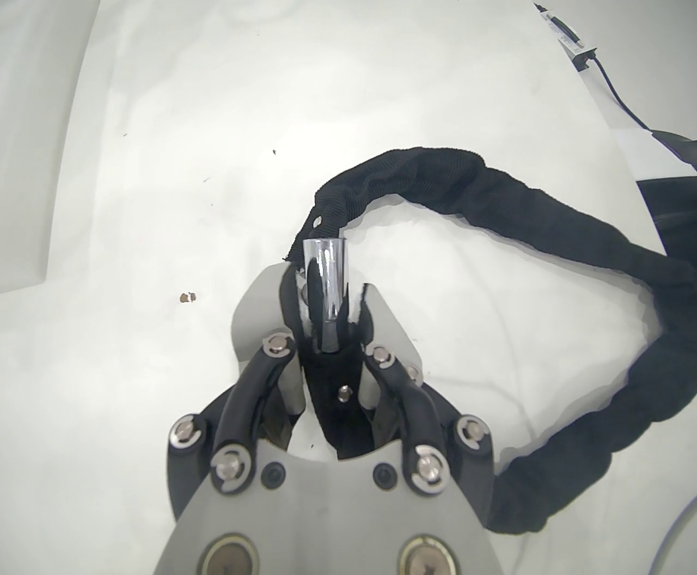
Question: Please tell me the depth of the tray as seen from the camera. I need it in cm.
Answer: not in frame

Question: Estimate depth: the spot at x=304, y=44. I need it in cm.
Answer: 19

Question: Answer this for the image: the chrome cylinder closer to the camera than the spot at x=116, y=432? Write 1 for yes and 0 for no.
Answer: 1

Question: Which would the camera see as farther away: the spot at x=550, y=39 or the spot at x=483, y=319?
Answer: spot at x=550, y=39

